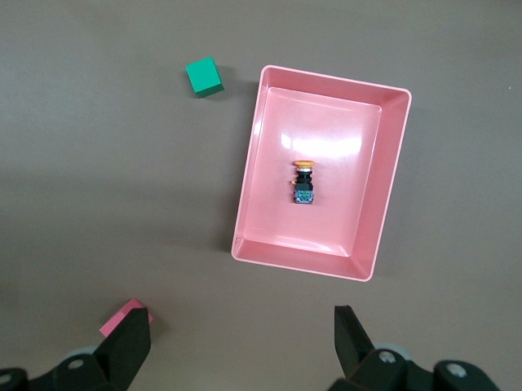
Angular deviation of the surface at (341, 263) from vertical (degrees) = 5
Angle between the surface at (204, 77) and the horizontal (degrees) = 1
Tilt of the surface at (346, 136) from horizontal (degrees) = 1
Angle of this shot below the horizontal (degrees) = 83
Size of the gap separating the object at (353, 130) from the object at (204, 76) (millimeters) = 64
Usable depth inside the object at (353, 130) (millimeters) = 91
